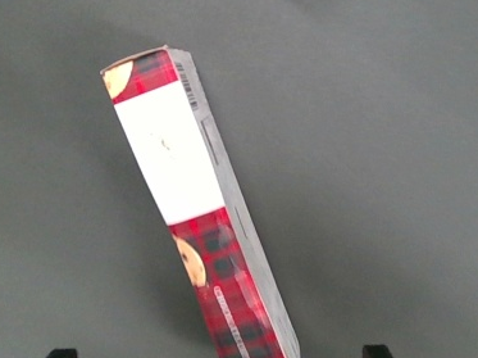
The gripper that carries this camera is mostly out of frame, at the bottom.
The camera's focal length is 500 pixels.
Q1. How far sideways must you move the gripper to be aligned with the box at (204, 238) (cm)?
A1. 1.4 cm to the left

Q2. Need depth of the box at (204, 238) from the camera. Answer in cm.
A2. approximately 27.4 cm

